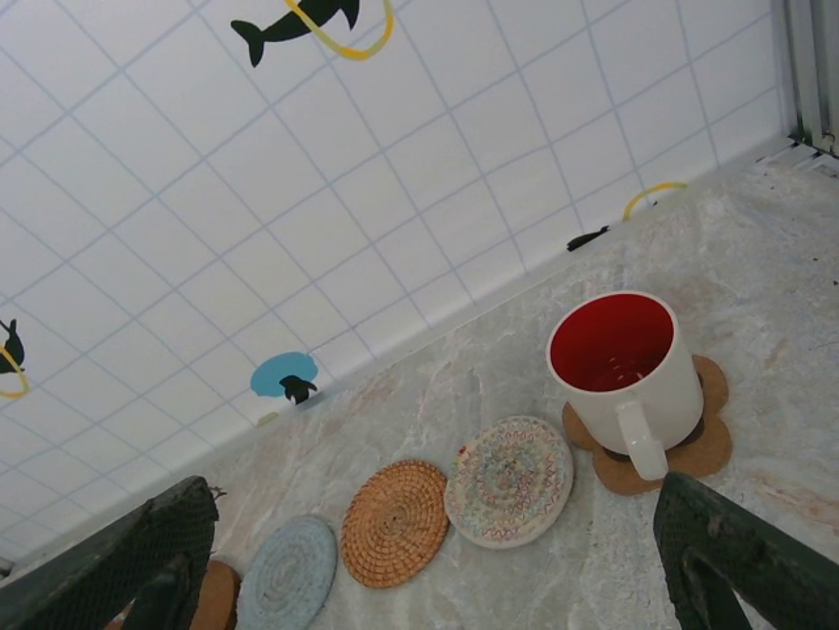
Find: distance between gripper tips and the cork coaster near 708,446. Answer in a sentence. The distance separating the cork coaster near 708,446 from the fingertips is 30.1 cm.
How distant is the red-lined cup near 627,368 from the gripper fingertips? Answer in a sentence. The red-lined cup near 627,368 sits 33.1 cm from the gripper's fingertips.
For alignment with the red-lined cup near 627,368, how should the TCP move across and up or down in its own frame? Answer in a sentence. In the end effector's frame, pointing the fingers straight at the red-lined cup near 627,368 calls for a shift of 14.9 cm right and 13.3 cm down.
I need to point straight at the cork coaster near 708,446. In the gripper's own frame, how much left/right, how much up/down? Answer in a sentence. To center the cork coaster near 708,446 on the tool axis, the gripper moves 17.9 cm right and 14.8 cm down.
